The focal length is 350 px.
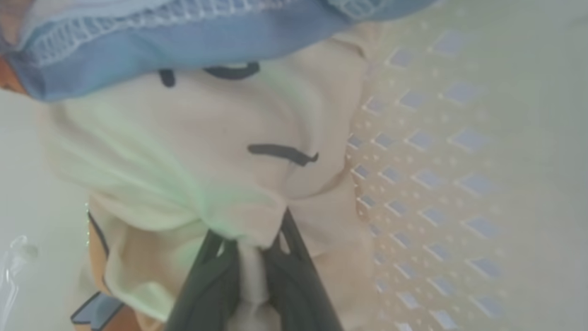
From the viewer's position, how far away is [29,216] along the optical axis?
0.169 meters

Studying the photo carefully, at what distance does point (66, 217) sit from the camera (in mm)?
175

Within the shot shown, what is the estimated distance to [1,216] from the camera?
165 millimetres

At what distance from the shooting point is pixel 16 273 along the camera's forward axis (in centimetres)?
17.0

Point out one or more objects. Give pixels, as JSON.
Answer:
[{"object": "cream cloth", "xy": [208, 140]}]

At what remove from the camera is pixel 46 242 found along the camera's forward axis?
17.4cm

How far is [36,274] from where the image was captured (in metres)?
0.174

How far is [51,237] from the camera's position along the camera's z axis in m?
0.174
